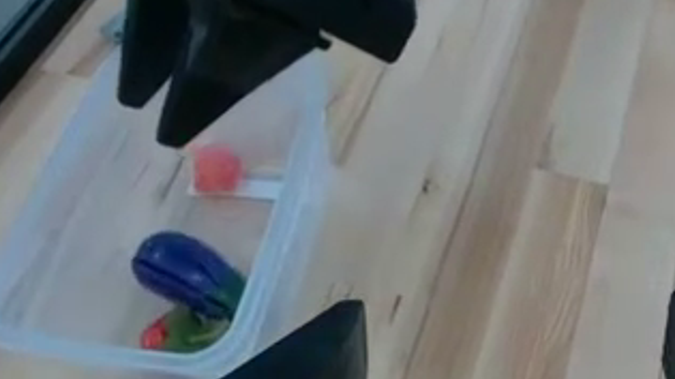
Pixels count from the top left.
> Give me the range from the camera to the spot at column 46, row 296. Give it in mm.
Roughly 415 millimeters.
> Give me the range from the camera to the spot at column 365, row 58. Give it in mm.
Roughly 473 millimeters.
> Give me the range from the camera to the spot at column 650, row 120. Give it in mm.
Roughly 401 millimeters.
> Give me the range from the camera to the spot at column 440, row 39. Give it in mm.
Roughly 471 millimeters.
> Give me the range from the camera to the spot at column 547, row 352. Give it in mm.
Roughly 337 millimeters.
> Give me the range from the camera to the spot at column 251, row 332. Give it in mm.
Roughly 295 millimeters.
